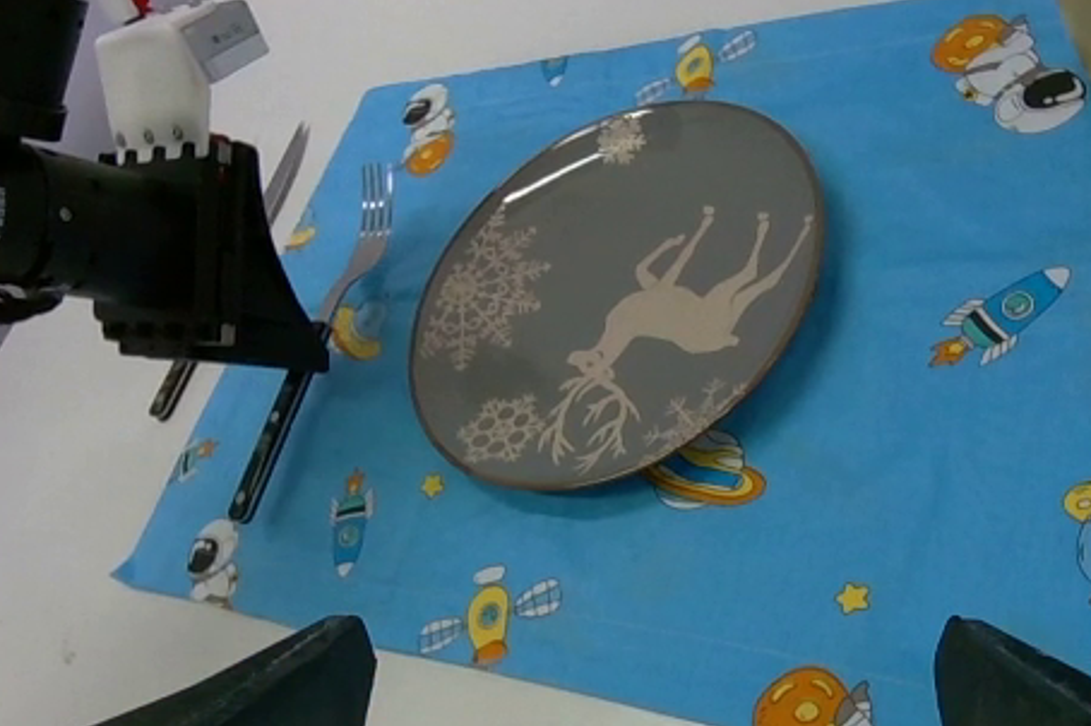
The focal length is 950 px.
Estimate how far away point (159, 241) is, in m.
0.399
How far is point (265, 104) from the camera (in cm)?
70.4
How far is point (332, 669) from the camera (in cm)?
13.3
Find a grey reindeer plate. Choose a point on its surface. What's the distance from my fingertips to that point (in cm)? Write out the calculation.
Where the fingertips would meet: at (648, 634), depth: about 14.9 cm
Grey reindeer plate: at (626, 287), depth: about 44.3 cm
Ahead = object depth - fingertip depth = 44.3 - 14.9 = 29.4 cm
Right of the fingertips: about -1.0 cm
Down from the fingertips: about -12.1 cm
Distance = sqrt(ahead^2 + right^2 + down^2) = sqrt(29.4^2 + (-1.0)^2 + (-12.1)^2) = 31.8 cm
